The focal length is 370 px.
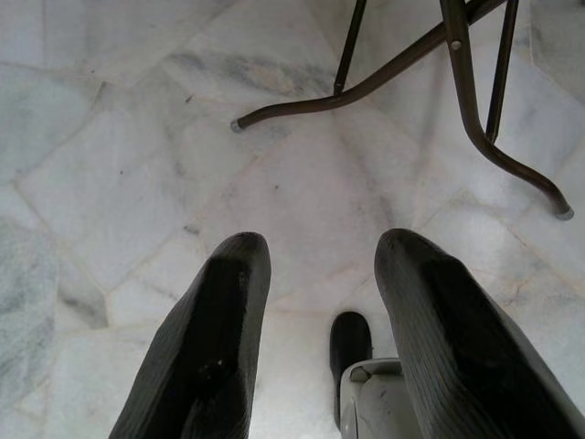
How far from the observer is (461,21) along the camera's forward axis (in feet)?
1.14

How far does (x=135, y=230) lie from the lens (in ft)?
2.26

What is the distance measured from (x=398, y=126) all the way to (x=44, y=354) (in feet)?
2.48

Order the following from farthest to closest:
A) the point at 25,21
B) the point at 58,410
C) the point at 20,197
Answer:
the point at 25,21
the point at 20,197
the point at 58,410

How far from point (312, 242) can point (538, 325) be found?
408mm

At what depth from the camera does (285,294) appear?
25.57 inches

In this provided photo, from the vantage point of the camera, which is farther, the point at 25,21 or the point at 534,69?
the point at 25,21

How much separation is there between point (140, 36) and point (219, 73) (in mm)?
206

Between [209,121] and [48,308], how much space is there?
0.45 m

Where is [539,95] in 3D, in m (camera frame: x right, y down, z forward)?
(0.457, -0.230, 0.697)

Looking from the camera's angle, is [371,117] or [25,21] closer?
[371,117]

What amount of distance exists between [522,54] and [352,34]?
0.34m

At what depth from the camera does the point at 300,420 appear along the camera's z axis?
1.985ft

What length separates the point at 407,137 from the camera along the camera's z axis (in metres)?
0.70

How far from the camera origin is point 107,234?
2.263 feet

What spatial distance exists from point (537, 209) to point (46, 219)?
0.91 metres

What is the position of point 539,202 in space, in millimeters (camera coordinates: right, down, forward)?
(438, -27, 668)

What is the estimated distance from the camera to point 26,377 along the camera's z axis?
0.64m

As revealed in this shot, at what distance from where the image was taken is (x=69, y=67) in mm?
785

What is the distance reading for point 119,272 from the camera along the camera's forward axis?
2.207ft

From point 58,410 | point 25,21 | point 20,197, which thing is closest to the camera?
point 58,410

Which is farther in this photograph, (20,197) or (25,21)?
(25,21)

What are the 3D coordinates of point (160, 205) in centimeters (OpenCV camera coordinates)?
(-25.5, -2.3, 69.6)
